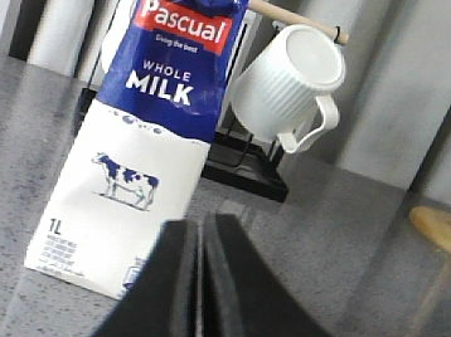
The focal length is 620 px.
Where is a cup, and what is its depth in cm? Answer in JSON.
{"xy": [285, 87], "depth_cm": 56.6}
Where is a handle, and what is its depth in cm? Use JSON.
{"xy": [330, 117], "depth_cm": 55.9}
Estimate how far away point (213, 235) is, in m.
0.103
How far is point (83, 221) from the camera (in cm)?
34.0
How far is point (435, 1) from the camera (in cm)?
78.6
